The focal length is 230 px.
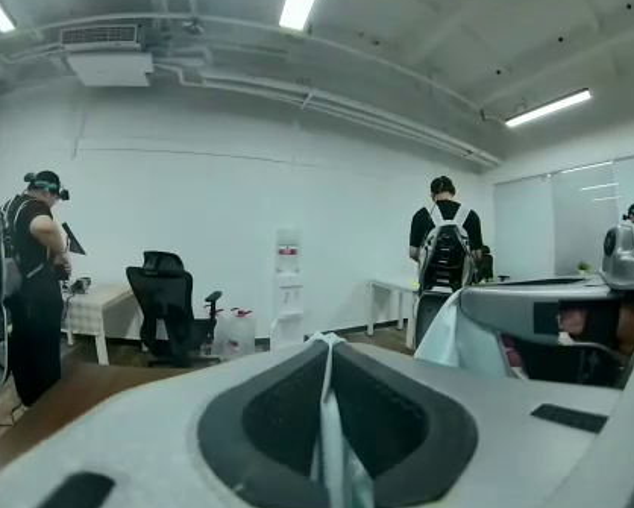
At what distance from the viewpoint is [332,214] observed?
8.880ft

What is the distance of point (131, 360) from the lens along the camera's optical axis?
5.778 feet

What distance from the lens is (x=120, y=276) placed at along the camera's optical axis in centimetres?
195.2

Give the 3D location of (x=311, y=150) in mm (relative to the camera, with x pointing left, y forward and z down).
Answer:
(71, 2602, -1242)

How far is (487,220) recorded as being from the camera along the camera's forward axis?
3648 millimetres

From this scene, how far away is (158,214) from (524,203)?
17.191 ft

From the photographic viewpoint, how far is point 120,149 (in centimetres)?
188.1

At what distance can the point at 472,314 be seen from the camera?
6.27 inches

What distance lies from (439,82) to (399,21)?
49.88 inches

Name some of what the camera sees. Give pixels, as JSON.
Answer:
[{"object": "tablecloth", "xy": [342, 484]}]

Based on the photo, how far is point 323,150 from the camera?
2650mm

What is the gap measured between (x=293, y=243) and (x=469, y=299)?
2273mm

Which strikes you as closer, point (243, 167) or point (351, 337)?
point (243, 167)

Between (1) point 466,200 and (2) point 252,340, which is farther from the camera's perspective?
(1) point 466,200

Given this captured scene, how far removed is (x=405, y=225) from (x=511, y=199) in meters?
2.26

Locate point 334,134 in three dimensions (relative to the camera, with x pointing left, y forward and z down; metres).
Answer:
(-0.217, 2.696, -1.531)

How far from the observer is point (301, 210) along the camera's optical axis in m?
2.58
